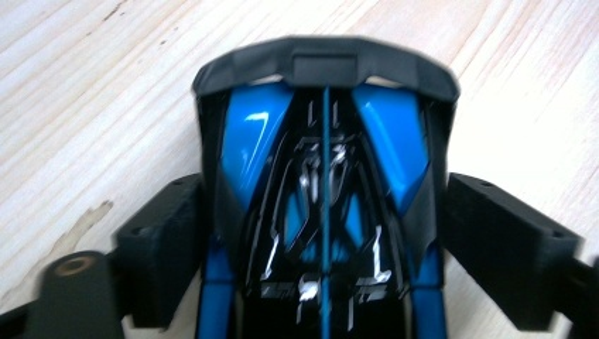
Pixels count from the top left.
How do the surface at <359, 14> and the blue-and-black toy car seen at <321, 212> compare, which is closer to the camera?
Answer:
The nearer one is the blue-and-black toy car seen at <321, 212>.
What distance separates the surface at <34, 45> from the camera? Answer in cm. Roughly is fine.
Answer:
Estimated at 12 cm.
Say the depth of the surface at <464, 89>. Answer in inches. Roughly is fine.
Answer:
It's about 5 in away.
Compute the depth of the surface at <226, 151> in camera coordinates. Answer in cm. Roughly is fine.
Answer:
Depth: 7 cm.
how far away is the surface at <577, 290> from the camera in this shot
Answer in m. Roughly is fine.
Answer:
Looks like 0.06 m.
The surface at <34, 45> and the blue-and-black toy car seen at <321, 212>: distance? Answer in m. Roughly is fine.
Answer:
Close to 0.14 m.
